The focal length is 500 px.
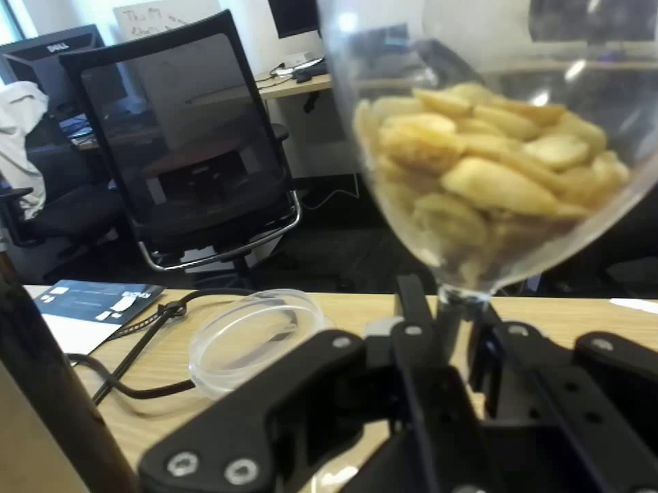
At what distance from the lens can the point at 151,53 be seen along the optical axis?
1.541m

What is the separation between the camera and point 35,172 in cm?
272.5

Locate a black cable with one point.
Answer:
(147,394)

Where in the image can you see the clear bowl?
(253, 339)

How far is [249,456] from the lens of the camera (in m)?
0.087

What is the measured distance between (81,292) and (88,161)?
2.657 metres

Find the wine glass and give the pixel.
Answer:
[493,253]

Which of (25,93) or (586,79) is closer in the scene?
(586,79)

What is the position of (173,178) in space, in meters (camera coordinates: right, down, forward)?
(-0.528, -0.232, 1.739)

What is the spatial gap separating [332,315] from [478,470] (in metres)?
0.353

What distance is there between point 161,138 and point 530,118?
1696mm

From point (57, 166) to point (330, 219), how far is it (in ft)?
5.135

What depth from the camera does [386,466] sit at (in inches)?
3.33

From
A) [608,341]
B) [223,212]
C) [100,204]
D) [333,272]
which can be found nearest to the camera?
[608,341]

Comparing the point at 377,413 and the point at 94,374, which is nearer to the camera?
the point at 377,413

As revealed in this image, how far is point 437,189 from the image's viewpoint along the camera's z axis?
98 millimetres

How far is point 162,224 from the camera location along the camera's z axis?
5.688 feet

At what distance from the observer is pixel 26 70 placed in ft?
9.701

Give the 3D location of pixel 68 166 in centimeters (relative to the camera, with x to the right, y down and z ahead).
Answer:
(-148.3, -45.6, 295.1)

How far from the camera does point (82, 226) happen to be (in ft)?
8.244
